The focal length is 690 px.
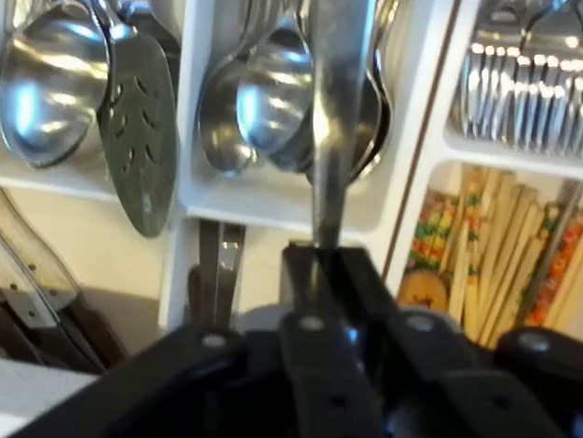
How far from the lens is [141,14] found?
0.362m

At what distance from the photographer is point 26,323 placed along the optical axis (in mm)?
452

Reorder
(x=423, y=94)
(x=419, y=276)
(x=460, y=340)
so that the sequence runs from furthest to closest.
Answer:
(x=419, y=276)
(x=423, y=94)
(x=460, y=340)

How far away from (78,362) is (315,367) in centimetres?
39.9

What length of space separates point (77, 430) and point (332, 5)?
0.359ft

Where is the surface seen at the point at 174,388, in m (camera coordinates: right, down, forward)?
(-0.018, 0.026, 0.106)

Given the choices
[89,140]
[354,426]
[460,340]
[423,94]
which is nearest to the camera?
[354,426]

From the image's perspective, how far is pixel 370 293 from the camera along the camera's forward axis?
0.147m

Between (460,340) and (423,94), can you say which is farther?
(423,94)

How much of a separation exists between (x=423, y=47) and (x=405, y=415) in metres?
0.252

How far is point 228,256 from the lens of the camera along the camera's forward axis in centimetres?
44.1

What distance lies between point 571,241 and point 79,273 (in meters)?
0.305

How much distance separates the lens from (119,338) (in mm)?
479

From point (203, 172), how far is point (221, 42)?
0.240 feet

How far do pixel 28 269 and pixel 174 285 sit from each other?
0.106 metres

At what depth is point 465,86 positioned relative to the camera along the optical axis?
36.5cm

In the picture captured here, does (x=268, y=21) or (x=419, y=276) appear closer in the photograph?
(x=268, y=21)

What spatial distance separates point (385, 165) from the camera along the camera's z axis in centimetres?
38.3

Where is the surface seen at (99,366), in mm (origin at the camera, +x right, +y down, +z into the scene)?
(-137, 105, 477)

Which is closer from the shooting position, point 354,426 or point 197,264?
point 354,426

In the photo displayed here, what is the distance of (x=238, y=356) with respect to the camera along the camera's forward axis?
0.394ft

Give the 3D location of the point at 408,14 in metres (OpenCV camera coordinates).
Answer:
(0.059, -0.105, 0.365)

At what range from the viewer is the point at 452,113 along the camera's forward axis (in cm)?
37.1
